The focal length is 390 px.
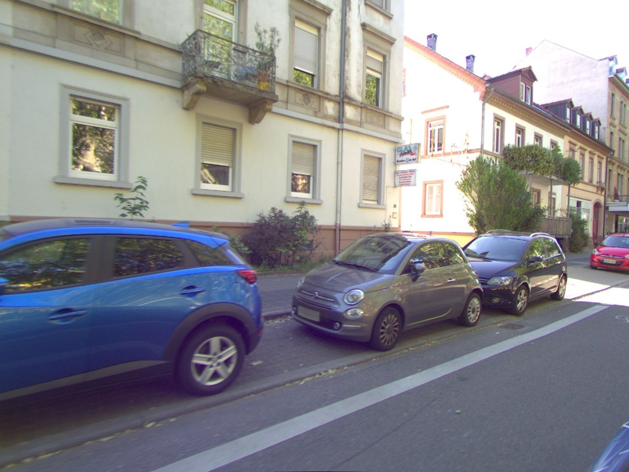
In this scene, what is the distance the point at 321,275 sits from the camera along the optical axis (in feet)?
18.2

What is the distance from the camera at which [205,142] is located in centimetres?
1041

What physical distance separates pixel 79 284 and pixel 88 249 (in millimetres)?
286

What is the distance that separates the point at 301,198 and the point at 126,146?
4.83 m

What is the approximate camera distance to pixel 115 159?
9114mm

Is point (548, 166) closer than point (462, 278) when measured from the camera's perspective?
No

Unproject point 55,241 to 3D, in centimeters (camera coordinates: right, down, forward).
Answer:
(-199, 4, 304)

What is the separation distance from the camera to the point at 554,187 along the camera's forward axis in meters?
21.9

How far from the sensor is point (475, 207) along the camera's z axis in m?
19.4

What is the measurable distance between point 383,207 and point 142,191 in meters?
8.48

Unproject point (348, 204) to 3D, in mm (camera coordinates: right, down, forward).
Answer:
(1188, -1053, 13402)

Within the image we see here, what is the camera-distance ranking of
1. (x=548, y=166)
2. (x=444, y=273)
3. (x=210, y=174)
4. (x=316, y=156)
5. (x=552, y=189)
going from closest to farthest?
(x=444, y=273), (x=316, y=156), (x=210, y=174), (x=548, y=166), (x=552, y=189)

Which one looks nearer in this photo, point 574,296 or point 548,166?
point 574,296

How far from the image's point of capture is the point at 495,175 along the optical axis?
57.8ft

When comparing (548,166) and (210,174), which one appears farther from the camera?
(548,166)

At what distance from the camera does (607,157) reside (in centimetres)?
3272

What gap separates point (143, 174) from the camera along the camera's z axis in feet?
30.5

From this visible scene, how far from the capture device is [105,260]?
318cm

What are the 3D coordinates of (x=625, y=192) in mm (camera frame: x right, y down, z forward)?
(30277, -4088, 37383)

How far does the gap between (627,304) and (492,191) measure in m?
10.2

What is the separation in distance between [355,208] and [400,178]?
8.16 feet

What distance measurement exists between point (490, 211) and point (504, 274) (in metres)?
12.1

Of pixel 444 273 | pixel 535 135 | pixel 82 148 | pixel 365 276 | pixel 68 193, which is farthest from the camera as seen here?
pixel 535 135
